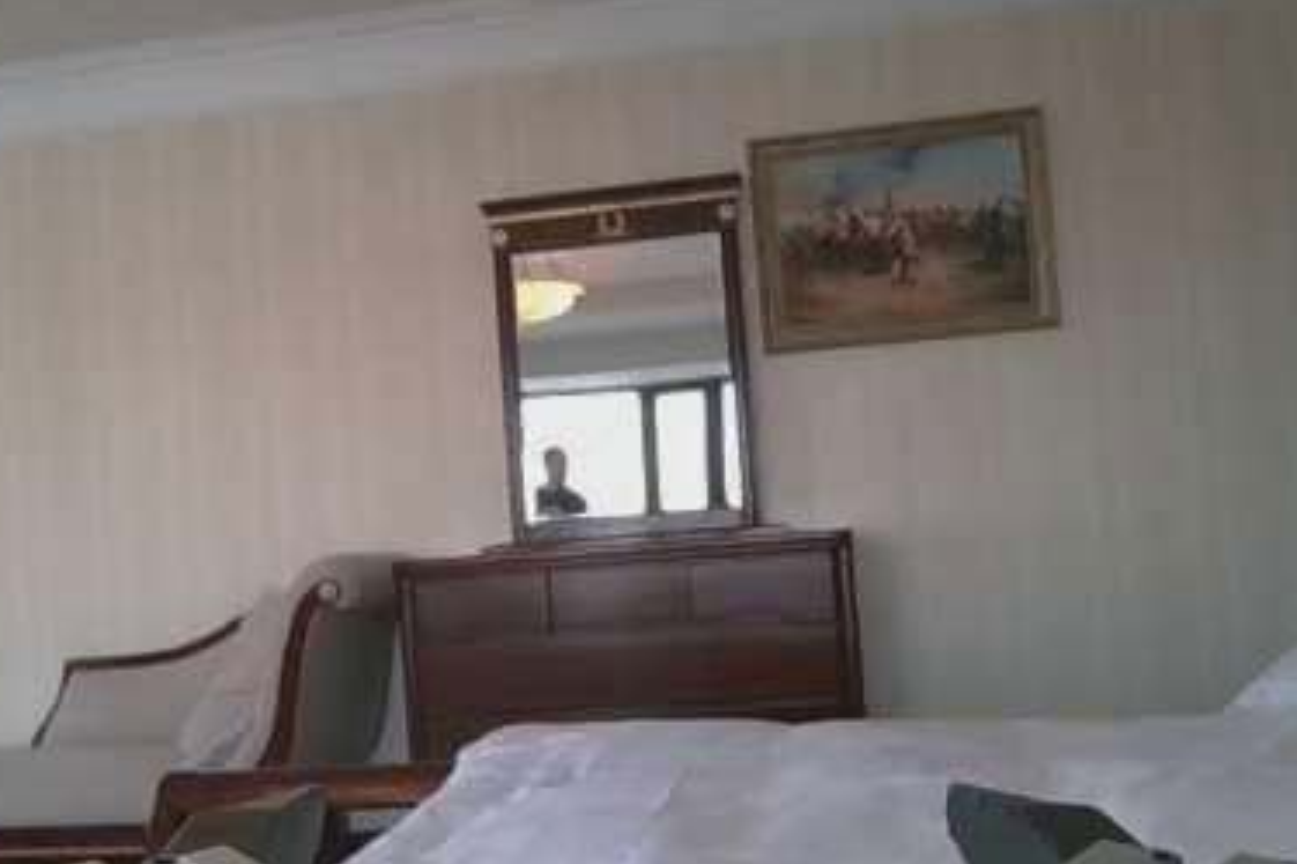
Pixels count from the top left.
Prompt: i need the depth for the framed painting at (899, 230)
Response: 3.704 m.

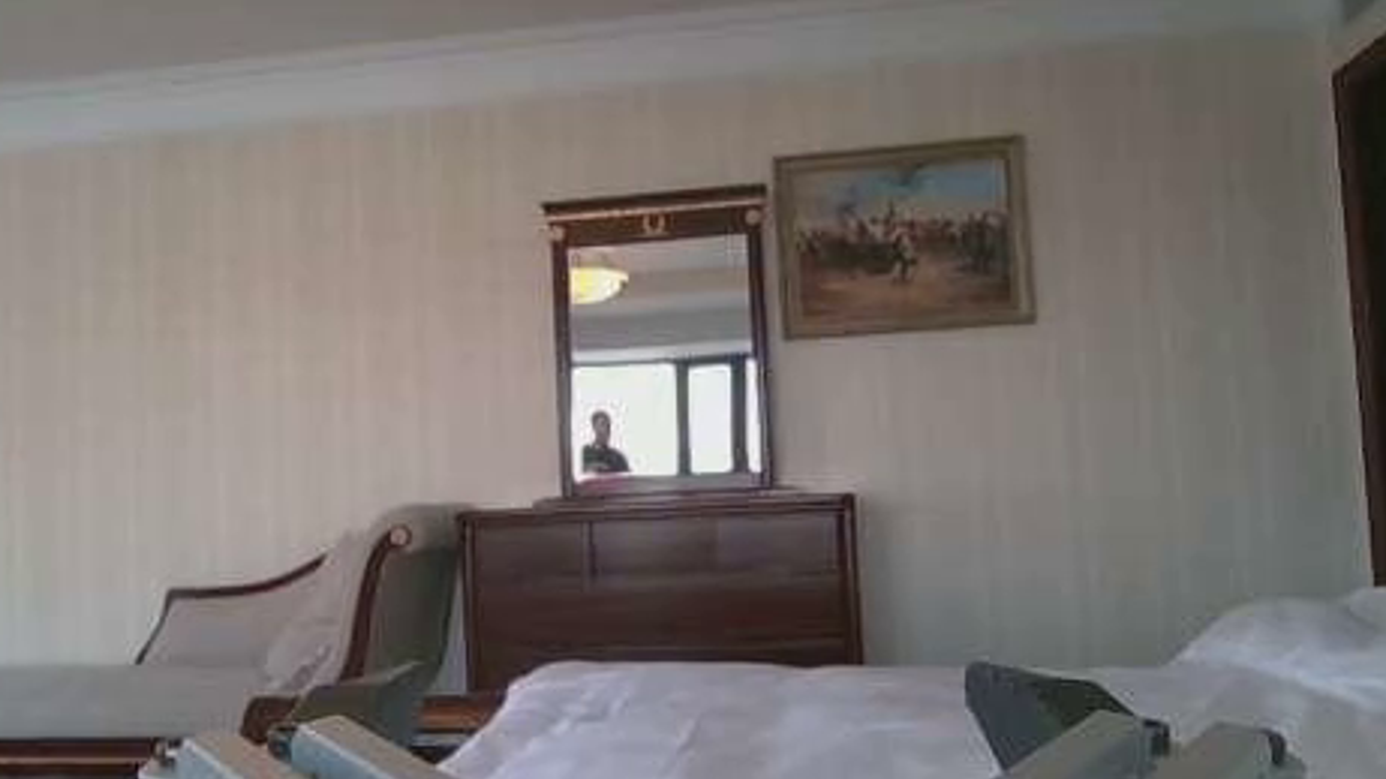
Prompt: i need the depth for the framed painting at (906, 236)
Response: 3.750 m.

